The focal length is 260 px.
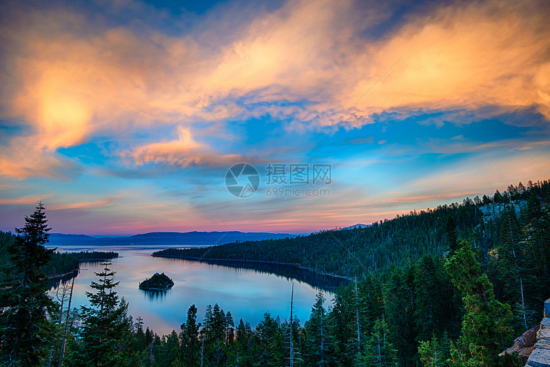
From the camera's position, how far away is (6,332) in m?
13.9

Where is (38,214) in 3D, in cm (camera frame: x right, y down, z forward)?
(-1356, 175, 1547)

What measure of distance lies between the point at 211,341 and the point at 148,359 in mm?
14785

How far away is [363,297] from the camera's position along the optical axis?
40.1m

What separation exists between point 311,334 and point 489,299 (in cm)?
2151

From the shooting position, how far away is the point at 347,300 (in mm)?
41831

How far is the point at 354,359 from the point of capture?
100 ft

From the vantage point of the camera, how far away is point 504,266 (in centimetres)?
3672

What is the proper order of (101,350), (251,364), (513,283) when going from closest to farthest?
(101,350)
(251,364)
(513,283)

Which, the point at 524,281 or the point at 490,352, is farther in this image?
the point at 524,281

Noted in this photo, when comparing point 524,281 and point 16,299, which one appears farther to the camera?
point 524,281

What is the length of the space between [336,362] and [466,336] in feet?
63.3

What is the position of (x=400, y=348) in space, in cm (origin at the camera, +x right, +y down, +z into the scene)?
(1748, 2287, 3688)

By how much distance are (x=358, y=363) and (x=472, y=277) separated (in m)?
18.3

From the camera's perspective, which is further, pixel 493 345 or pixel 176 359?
pixel 176 359

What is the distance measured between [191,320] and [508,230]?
55.3 metres

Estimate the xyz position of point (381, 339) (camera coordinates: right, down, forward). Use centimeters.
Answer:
(1004, 1465, 2489)

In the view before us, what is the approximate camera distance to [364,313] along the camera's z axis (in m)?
38.8

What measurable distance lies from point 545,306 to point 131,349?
3706 cm

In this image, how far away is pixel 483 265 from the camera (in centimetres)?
4525

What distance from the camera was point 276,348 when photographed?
30.3 m

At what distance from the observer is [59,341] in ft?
90.1

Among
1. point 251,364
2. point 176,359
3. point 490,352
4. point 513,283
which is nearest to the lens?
point 490,352
